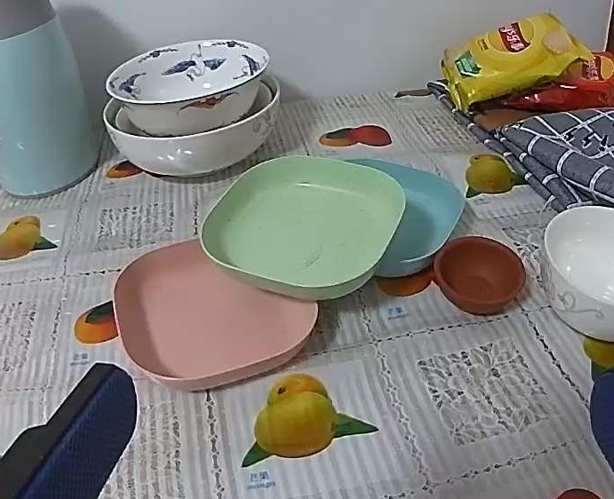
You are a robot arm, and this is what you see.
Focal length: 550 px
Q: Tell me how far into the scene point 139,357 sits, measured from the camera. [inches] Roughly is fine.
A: About 15 inches
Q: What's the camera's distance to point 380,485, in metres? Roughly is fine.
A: About 0.30 metres
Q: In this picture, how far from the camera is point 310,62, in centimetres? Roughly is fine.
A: About 69 centimetres
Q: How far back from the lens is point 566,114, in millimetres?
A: About 554 millimetres
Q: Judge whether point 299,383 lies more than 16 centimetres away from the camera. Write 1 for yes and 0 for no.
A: 1
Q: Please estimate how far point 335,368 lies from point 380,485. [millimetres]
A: About 94 millimetres
